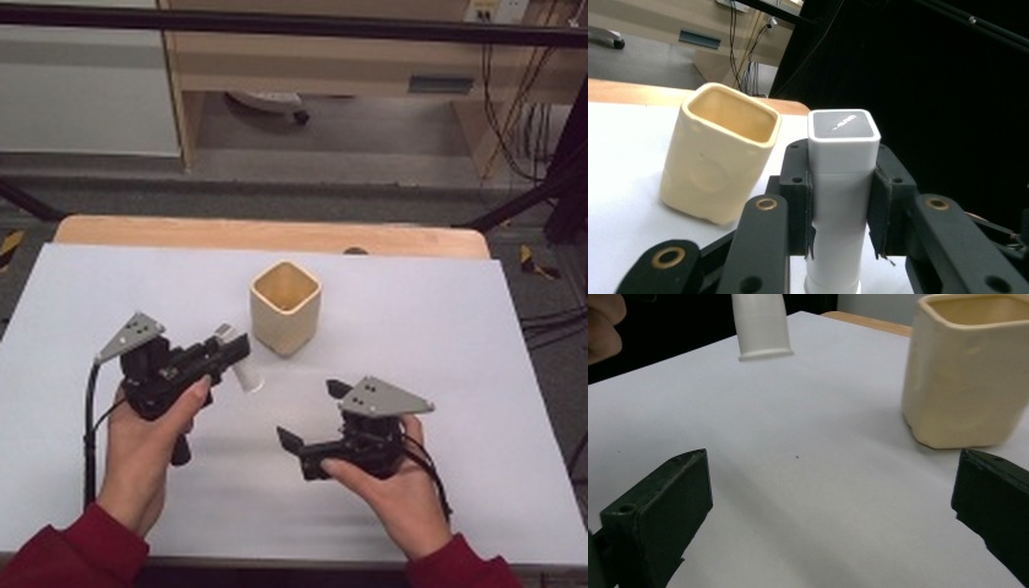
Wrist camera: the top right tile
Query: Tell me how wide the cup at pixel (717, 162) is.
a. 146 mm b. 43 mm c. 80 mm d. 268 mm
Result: c
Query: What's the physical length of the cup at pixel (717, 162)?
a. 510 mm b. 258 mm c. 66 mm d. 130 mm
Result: d
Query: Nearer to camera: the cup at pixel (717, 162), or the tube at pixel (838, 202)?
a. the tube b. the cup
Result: a
